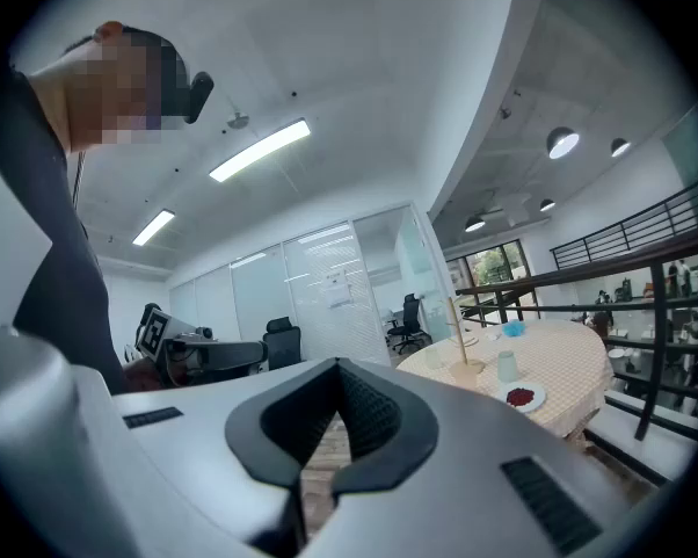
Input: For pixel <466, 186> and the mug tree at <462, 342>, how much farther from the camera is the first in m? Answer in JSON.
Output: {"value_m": 3.25}
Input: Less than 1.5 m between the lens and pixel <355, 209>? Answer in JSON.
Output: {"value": false}
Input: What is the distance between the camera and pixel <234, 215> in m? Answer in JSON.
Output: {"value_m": 2.84}
